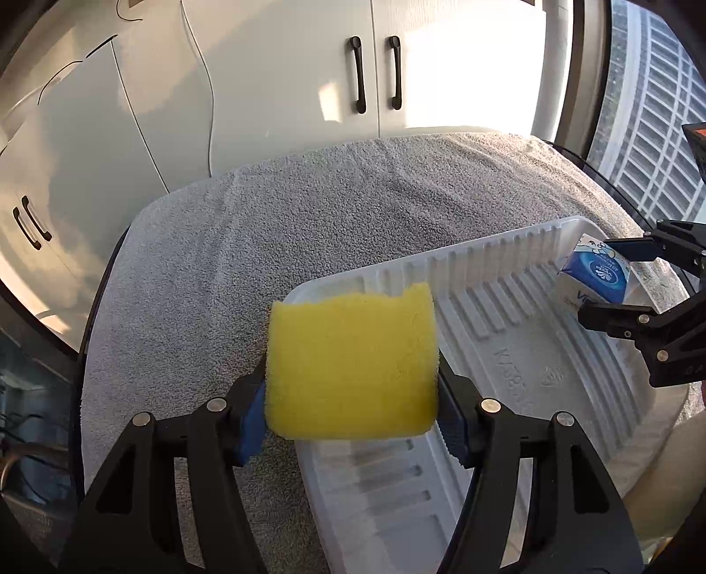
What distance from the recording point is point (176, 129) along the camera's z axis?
1.009ft

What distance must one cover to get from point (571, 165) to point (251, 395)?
1.644 ft

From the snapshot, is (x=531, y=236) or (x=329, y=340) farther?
(x=531, y=236)

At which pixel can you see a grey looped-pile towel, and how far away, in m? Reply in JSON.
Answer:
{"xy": [308, 212], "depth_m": 0.247}

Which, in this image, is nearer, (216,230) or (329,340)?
(329,340)

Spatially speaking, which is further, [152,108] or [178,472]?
[152,108]

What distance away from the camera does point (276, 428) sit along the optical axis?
8.7cm

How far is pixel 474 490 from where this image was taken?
0.152ft

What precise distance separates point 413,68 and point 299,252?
0.371 metres

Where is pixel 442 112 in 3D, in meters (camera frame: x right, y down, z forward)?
(0.168, -0.309, 0.406)

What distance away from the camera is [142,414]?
0.205 ft

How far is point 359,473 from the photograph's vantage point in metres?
0.114

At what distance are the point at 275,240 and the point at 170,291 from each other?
0.348ft

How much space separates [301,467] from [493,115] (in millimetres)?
619

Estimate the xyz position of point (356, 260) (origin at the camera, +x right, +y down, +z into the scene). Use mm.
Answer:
(5, -16, 204)

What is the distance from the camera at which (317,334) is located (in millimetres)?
100

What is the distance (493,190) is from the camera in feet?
0.828

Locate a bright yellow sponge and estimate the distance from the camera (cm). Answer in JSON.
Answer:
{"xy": [350, 368], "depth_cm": 9.4}

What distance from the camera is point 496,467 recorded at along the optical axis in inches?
1.94
